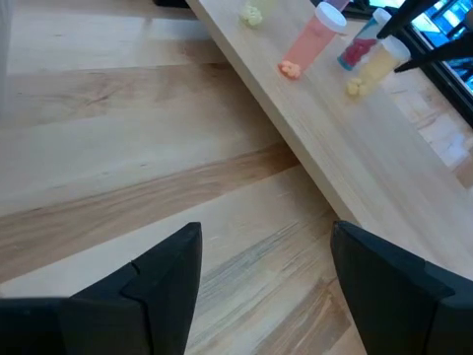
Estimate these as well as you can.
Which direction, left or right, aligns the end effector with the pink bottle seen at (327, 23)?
To center on the pink bottle seen at (327, 23), the arm must translate right.
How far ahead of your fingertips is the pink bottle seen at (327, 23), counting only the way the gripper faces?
The approach depth from the fingertips to the pink bottle seen at (327, 23) is about 177 millimeters.
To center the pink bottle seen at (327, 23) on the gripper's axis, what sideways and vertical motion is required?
To center the pink bottle seen at (327, 23) on the tool axis, the gripper moves 59 millimeters to the right and 86 millimeters up.
